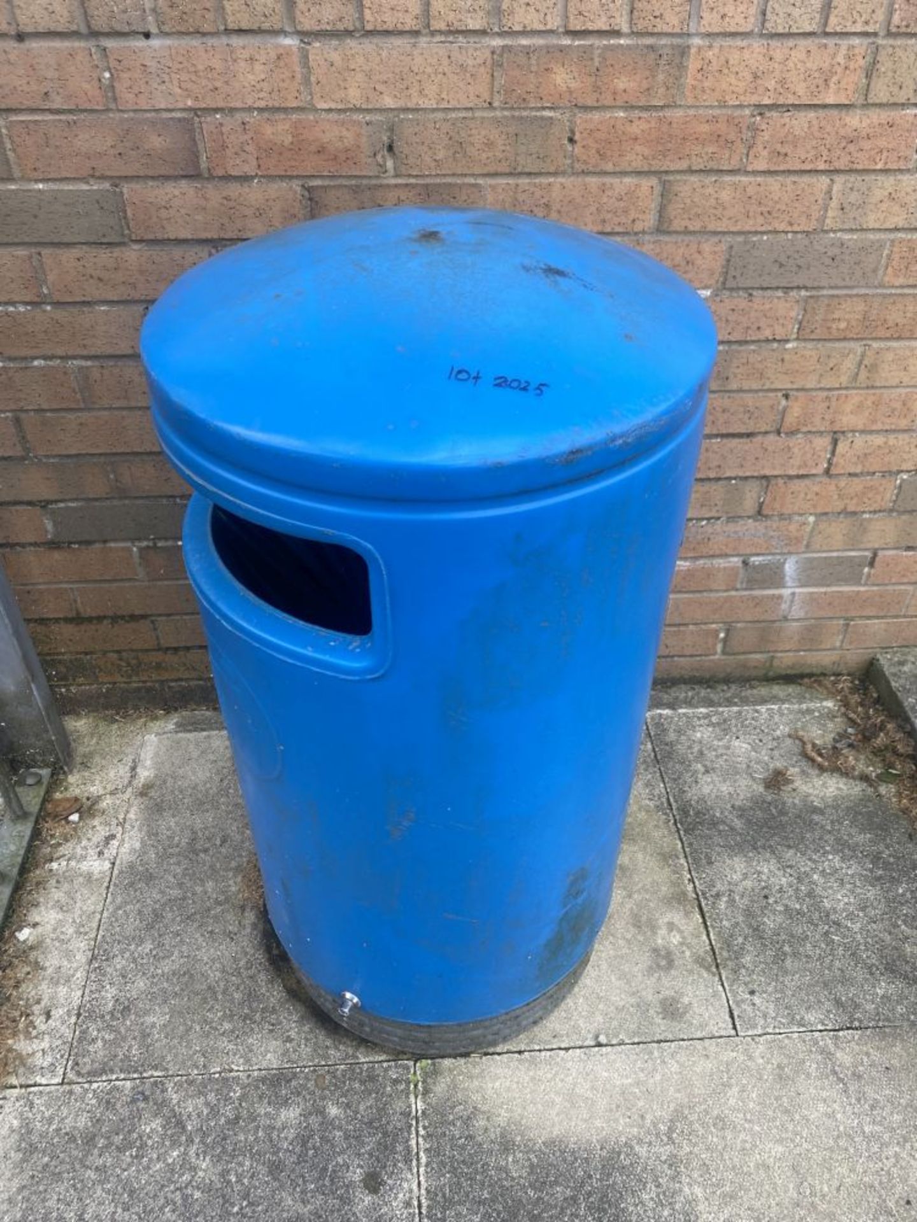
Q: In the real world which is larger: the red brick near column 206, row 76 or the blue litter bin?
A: the blue litter bin
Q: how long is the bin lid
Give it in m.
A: about 0.51 m
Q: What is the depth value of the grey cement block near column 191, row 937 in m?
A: about 1.69 m
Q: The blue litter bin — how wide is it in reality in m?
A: about 0.45 m
